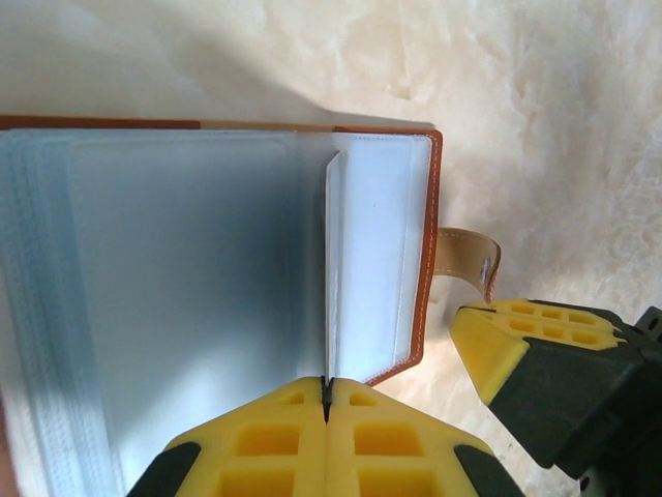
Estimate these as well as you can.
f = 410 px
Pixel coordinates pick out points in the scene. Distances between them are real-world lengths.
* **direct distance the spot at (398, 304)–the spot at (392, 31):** 10 cm
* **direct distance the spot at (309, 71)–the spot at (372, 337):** 10 cm
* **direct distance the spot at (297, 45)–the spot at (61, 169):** 7 cm
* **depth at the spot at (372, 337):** 16 cm
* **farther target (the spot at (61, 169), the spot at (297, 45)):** The spot at (297, 45)
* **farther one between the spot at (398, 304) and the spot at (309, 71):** The spot at (398, 304)
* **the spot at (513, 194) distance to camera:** 22 cm
